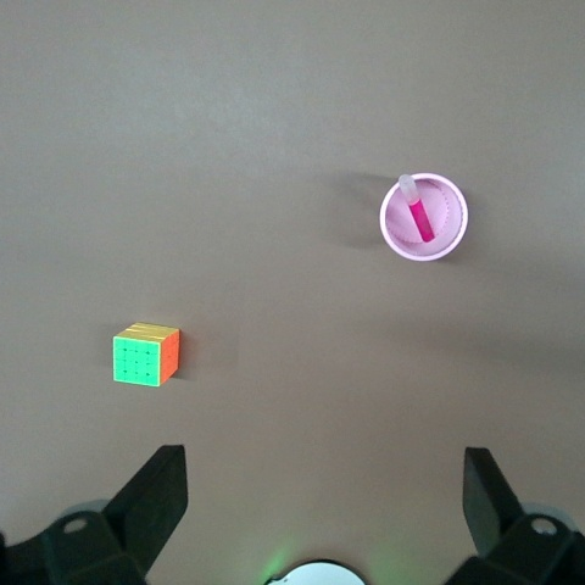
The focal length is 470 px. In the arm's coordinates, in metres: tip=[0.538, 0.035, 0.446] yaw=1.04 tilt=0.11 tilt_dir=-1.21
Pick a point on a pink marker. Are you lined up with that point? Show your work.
Pink marker: pixel (406, 182)
Where the gripper would land: (370, 286)
Offset right in the picture ≈ 0.042 m
Offset up in the picture ≈ 0.120 m
Picture right, in the arm's axes = (cos(yaw), sin(yaw)) = (cos(1.04), sin(1.04)) = (0.506, 0.862)
Picture up, in the arm's axes = (-sin(yaw), cos(yaw)) = (-0.862, 0.506)
Move = offset right · picture right + offset up · picture up = 0.042 · (0.506, 0.862) + 0.120 · (-0.862, 0.506) = (-0.082, 0.097) m
Goal = tip + move = (0.538, 0.035) + (-0.082, 0.097) = (0.456, 0.132) m
Length of the move = √((-0.082)² + 0.097²) = 0.127 m
Lined up (within 0.02 m)? 0.127 ≥ 0.02, so no
